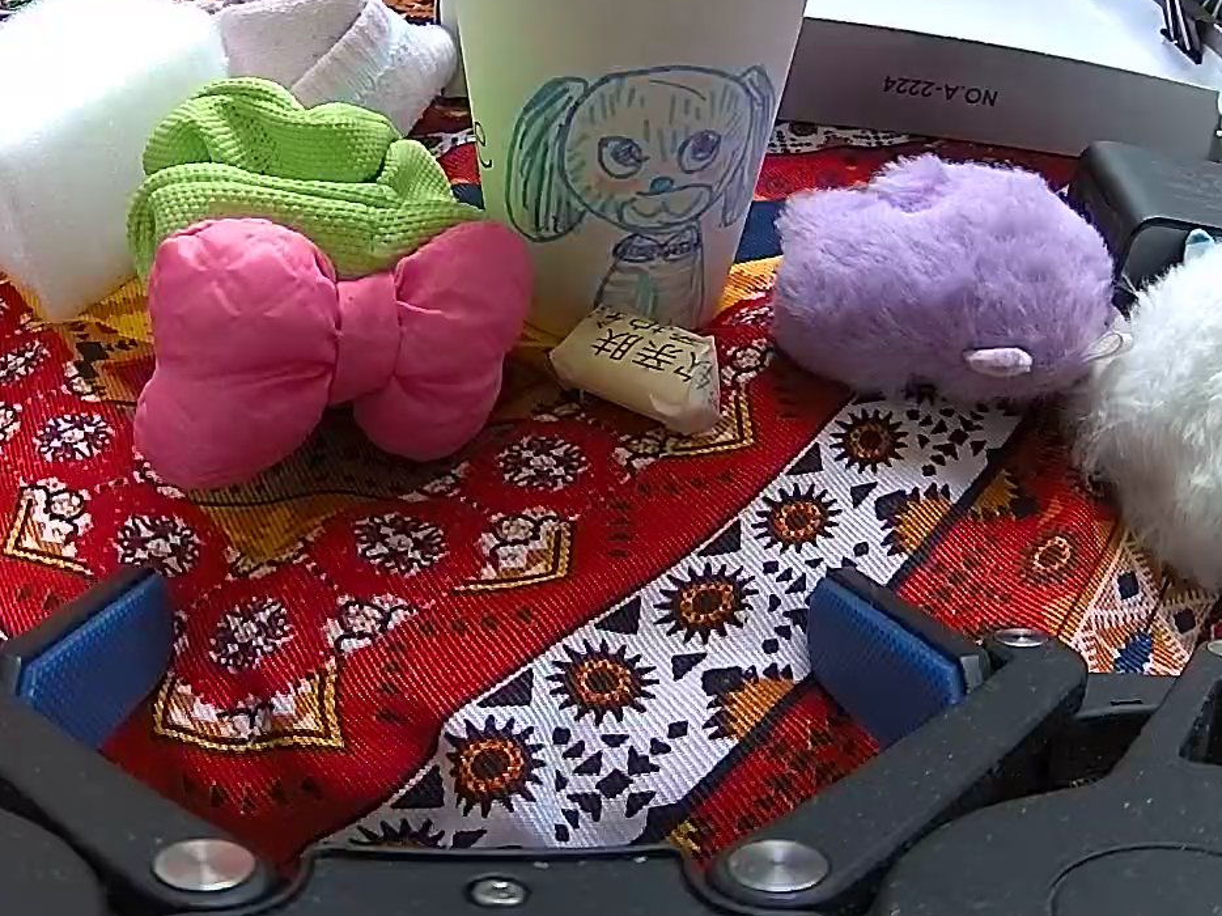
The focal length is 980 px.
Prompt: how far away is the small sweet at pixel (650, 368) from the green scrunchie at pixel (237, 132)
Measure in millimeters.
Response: 91 millimeters

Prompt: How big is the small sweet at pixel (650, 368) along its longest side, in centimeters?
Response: 3 centimeters

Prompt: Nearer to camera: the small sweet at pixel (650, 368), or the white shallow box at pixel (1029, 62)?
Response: the small sweet

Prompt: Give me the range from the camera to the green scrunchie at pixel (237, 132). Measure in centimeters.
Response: 18 centimeters

